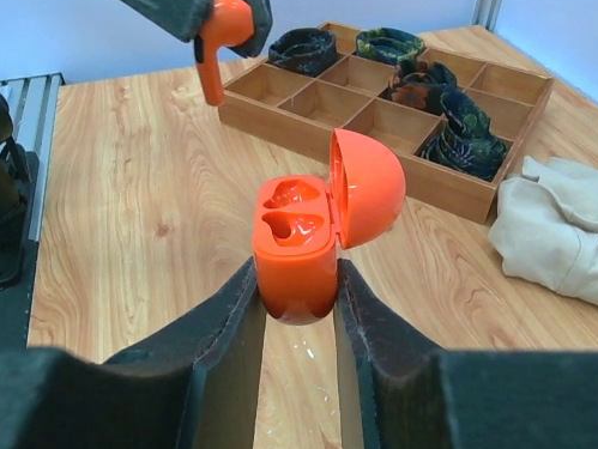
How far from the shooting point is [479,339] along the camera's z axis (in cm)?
37.1

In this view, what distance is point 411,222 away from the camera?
467 millimetres

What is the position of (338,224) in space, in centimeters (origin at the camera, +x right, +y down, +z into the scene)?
(1.0, 0.0, 11.4)

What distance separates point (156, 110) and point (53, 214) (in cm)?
20.9

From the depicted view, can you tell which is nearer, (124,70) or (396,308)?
(396,308)

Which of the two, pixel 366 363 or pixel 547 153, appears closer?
pixel 366 363

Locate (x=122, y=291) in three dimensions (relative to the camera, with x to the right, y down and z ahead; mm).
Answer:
(-154, 59, 416)

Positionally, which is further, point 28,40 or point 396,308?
point 28,40

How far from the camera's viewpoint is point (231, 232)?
463mm

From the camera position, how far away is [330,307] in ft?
0.39

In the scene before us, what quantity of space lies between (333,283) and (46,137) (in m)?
0.58

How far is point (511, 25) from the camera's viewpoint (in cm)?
78.4

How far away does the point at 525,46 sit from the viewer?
30.09 inches

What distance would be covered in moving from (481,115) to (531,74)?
0.20 metres

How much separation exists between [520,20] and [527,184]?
502 mm

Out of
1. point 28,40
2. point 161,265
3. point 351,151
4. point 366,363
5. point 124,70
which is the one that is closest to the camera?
point 366,363

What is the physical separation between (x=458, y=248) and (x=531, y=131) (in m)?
0.20

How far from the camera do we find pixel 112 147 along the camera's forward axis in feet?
1.87

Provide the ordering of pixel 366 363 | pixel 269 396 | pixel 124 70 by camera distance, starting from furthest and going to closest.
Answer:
pixel 124 70, pixel 269 396, pixel 366 363

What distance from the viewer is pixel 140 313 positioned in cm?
39.9

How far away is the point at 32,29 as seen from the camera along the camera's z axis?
65.5cm

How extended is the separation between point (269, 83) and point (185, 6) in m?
0.52

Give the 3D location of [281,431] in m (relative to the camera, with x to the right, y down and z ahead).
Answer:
(-0.012, 0.143, 0.327)
